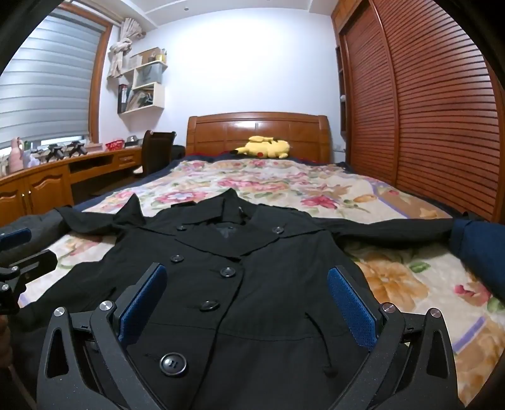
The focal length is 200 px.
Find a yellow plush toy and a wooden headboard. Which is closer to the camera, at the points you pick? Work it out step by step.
Yellow plush toy: at (260, 147), depth ~ 161.7 cm
Wooden headboard: at (214, 134), depth ~ 184.1 cm
Comparison: 161.7 < 184.1
Closer: yellow plush toy
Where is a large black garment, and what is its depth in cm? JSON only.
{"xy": [246, 306], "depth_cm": 20.4}
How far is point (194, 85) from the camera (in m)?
1.78
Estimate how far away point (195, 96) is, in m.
1.82
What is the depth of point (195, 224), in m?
0.46
